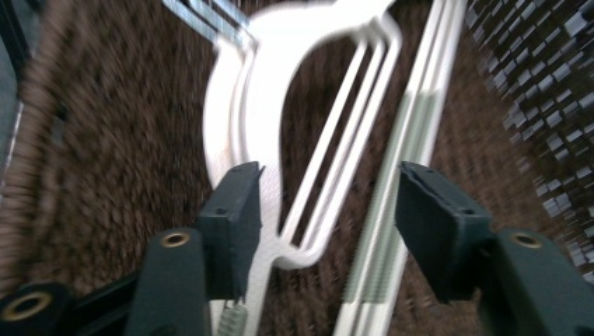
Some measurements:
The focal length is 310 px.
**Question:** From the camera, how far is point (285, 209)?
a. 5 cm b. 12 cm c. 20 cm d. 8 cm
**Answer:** c

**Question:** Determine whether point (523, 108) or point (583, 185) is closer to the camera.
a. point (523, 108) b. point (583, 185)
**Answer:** b

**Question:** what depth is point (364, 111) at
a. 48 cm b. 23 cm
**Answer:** b

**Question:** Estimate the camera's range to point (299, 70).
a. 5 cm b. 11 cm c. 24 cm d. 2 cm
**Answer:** c

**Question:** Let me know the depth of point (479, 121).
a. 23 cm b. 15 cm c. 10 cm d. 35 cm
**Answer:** a

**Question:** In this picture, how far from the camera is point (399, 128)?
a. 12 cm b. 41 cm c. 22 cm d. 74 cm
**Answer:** c

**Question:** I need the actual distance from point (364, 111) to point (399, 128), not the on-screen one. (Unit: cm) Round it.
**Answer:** 3 cm

